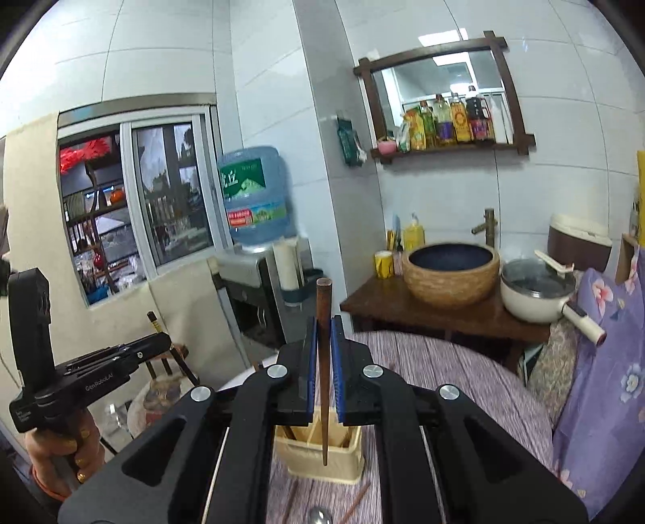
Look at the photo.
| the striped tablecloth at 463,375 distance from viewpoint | 48 cm. |
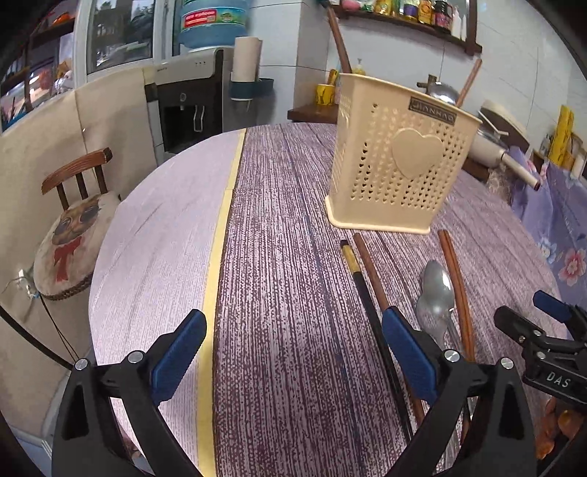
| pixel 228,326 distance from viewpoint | 15 cm. |
